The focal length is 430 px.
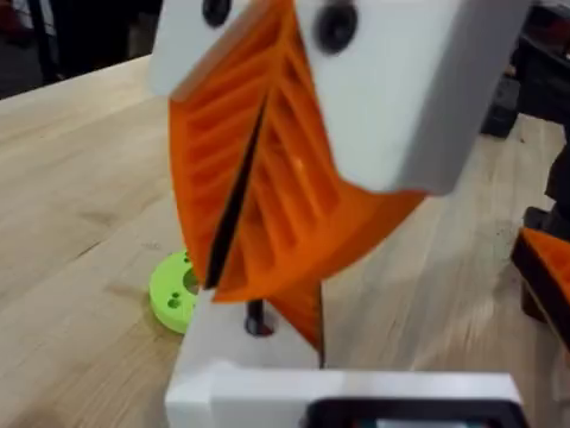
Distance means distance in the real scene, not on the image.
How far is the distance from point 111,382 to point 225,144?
0.23m

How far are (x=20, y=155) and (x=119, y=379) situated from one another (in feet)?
1.11

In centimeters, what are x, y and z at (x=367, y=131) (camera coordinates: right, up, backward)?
(1.8, 1.7, -9.1)

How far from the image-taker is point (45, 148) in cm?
53.6

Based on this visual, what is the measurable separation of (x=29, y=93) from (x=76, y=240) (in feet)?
1.17

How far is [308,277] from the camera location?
116 millimetres

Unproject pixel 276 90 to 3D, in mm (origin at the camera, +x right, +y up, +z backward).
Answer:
(-2, 34, -120)

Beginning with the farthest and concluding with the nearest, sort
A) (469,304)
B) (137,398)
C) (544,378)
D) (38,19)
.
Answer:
(38,19)
(469,304)
(544,378)
(137,398)

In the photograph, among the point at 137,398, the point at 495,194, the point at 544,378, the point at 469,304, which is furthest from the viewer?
the point at 495,194

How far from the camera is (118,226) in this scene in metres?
0.43

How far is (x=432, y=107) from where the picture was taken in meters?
0.09

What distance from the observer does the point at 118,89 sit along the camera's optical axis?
699 millimetres

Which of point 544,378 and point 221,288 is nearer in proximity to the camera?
point 221,288

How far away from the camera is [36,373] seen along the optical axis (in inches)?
11.90

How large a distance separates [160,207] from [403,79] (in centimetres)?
41.1

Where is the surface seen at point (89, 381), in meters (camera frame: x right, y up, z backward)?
(-0.131, -0.113, -0.301)

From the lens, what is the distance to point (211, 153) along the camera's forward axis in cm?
14.6

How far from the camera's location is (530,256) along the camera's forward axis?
0.16 m

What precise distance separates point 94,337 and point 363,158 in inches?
11.94

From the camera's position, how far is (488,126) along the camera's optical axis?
29.04 inches

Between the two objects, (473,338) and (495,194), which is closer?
(473,338)
